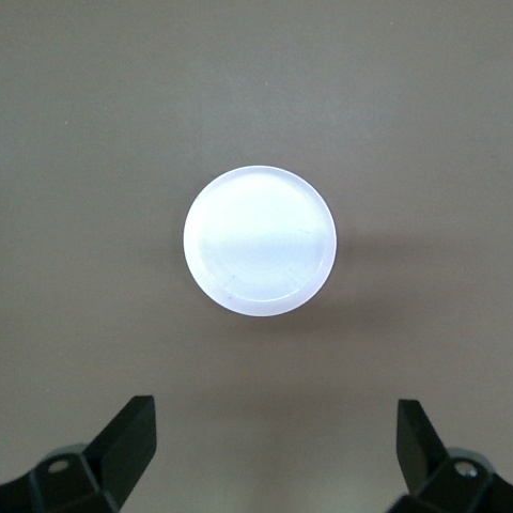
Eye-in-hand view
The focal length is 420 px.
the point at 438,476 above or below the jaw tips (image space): below
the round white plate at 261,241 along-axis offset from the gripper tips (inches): 14.1
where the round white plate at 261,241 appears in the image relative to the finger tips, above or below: above
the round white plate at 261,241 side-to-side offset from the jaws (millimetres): 43 left
